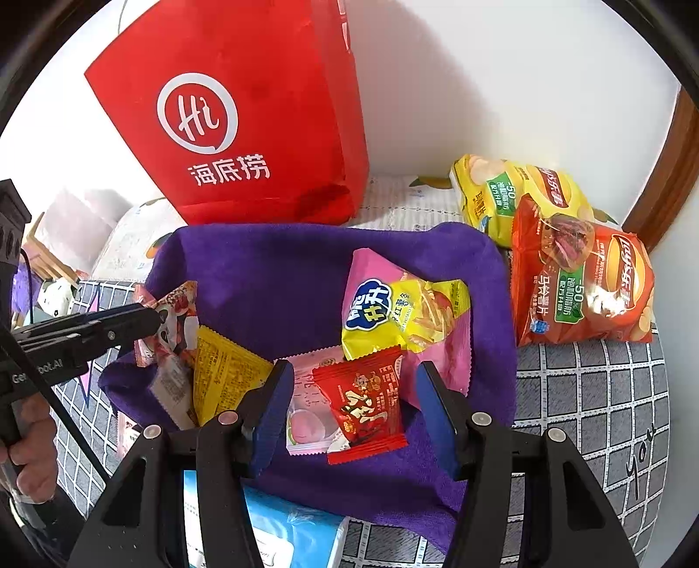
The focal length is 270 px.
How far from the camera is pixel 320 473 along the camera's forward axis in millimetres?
158

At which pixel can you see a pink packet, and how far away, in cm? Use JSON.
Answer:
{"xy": [306, 411], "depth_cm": 16.8}

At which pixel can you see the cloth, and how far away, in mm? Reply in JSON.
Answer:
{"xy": [271, 271], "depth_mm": 242}

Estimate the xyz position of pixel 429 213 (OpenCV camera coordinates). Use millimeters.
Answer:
(80, -90, 272)

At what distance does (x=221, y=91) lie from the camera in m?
0.133

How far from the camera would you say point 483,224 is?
206mm

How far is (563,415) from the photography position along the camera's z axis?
0.152 meters

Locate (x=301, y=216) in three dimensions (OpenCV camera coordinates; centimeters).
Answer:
(-5.2, -8.0, 25.2)

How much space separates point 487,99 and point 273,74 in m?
0.227

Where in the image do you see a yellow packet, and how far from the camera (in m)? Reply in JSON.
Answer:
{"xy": [223, 372], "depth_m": 0.163}

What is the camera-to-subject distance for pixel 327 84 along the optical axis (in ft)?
0.442

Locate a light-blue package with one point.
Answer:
(279, 533)

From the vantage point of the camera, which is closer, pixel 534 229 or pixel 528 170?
pixel 534 229

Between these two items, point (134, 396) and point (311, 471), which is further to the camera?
point (134, 396)

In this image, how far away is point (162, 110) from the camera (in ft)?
0.458

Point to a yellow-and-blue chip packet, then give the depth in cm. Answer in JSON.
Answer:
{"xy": [406, 315], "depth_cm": 15.3}

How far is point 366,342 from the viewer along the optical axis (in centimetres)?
17.4

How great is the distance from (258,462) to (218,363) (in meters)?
0.122

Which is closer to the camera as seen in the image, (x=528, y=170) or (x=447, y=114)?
(x=528, y=170)

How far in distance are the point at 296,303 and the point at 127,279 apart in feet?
0.931

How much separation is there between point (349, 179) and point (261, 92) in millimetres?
109

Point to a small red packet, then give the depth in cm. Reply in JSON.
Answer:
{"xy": [367, 402], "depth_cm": 14.6}

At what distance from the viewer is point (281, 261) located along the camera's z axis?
24.0cm
